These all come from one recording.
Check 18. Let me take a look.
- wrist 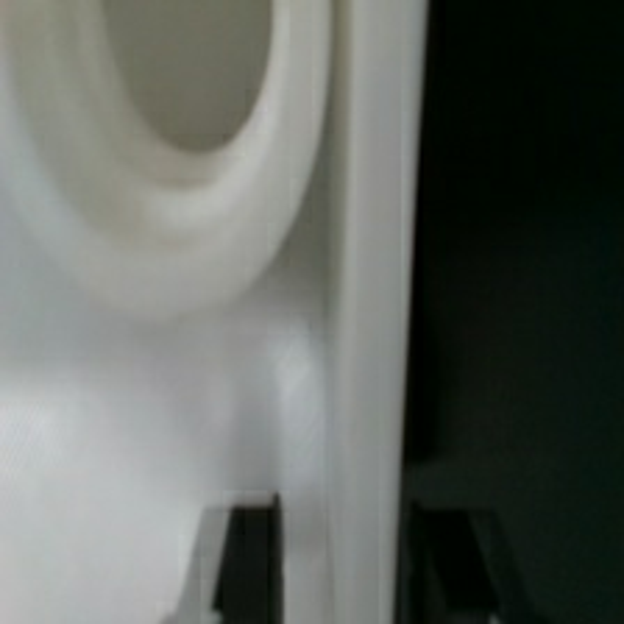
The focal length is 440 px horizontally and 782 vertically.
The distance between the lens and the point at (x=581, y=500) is 10.1 centimeters.
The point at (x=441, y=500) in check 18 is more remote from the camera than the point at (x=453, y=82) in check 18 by 2.1 centimeters.
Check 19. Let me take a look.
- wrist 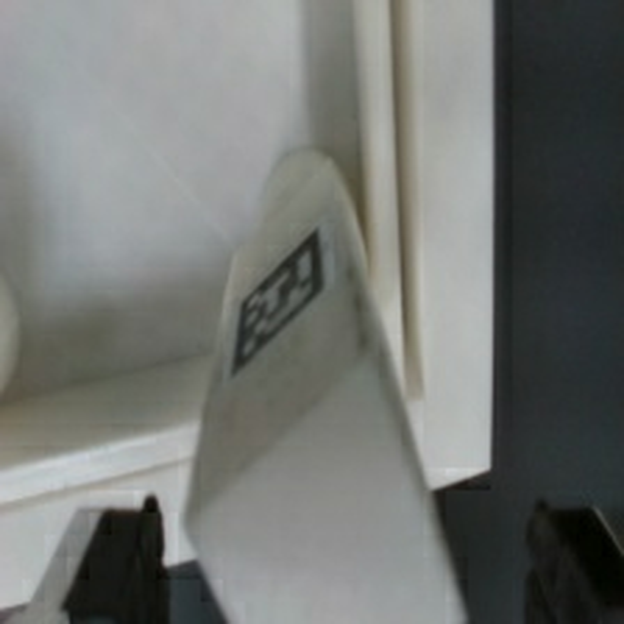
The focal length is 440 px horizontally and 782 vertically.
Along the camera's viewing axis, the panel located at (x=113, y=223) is 14.1 centimeters out.
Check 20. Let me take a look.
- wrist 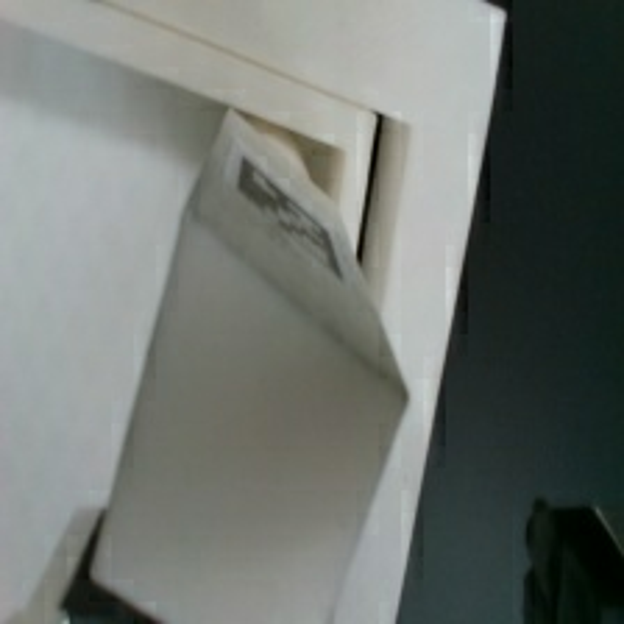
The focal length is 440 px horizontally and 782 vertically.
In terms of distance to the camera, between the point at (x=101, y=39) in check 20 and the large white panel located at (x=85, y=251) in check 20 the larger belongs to the large white panel located at (x=85, y=251) in check 20.
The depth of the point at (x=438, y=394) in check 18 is 9.0 centimeters.
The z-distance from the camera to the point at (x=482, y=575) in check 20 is 17.9 centimeters.
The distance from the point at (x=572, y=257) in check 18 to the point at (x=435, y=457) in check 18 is 3.5 centimeters.
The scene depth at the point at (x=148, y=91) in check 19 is 13.3 centimeters.
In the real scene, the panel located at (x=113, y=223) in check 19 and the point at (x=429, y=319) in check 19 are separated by 10.0 centimeters, point to point.
